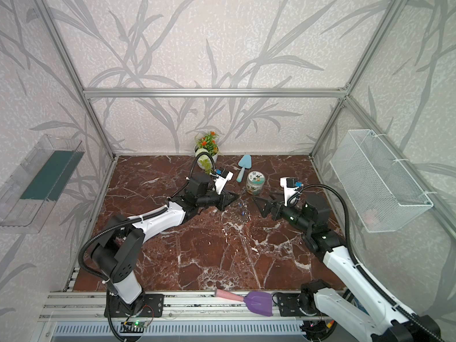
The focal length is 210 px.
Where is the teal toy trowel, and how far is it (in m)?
(245, 161), 1.194 m
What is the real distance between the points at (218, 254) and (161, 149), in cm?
69.1
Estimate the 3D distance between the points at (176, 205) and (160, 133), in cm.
64.4
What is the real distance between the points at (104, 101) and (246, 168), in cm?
79.7
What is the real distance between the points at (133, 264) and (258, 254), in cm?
55.5
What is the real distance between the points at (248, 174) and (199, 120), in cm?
38.1
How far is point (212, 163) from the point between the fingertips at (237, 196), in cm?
17.6
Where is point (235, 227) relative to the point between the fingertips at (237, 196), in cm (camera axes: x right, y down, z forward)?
0.7, 15.2, 12.6
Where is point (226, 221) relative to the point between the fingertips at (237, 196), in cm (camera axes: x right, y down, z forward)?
-2.6, 13.0, 14.9
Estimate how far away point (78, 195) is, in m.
0.968
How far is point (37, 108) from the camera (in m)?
0.734
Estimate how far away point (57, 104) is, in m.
0.839
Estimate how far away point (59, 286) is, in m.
0.835
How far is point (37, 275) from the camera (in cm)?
73.2
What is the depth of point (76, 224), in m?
0.950
